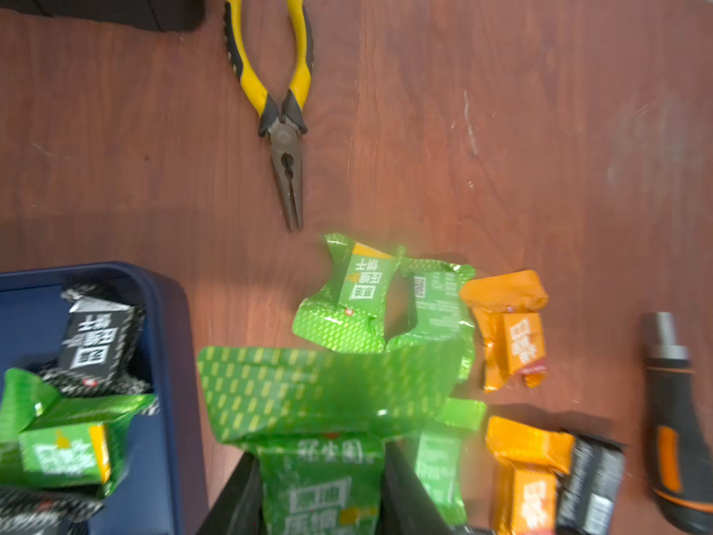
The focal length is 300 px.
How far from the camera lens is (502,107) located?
0.285 m

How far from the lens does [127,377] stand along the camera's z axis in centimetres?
16.0

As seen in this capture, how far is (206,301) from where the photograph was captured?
7.68 inches

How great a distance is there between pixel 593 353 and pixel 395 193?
213 mm

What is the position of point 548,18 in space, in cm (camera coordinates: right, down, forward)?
(18.1, -22.3, 31.2)

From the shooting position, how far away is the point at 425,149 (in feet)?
0.846

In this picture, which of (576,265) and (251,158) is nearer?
(251,158)

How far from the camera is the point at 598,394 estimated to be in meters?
0.275

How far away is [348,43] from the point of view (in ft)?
0.813

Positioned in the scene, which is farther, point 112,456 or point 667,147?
point 667,147

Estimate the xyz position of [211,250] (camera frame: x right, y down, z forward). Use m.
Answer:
(-0.102, -0.011, 0.200)

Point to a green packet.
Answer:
(318, 398)

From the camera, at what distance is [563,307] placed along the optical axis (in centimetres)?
27.7

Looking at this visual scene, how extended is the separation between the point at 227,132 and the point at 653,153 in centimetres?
39.9

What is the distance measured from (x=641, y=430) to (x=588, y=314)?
0.334 ft

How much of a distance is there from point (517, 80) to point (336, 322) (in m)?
0.266

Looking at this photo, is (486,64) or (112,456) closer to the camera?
(112,456)

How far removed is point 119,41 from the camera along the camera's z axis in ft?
0.644
